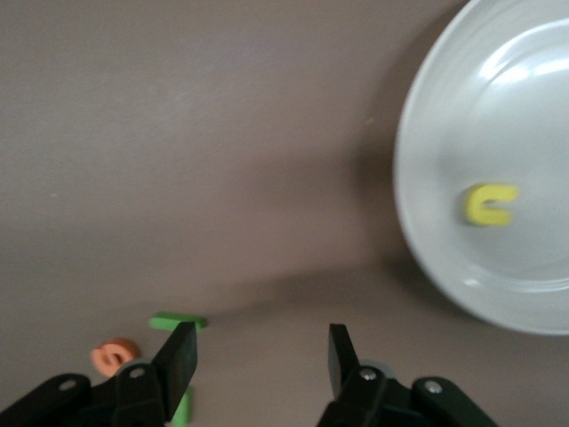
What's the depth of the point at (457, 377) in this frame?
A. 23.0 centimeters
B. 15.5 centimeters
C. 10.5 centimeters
A. 23.0 centimeters
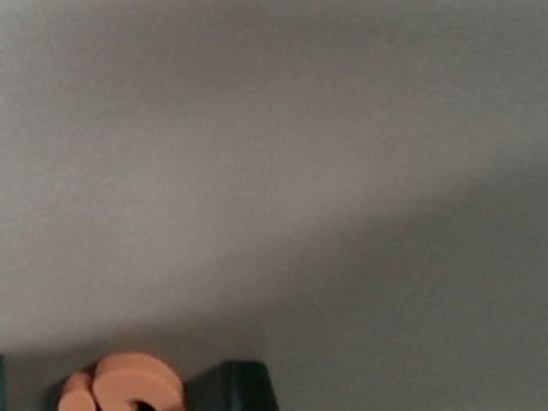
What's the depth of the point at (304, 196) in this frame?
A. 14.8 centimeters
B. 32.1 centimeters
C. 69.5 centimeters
A. 14.8 centimeters
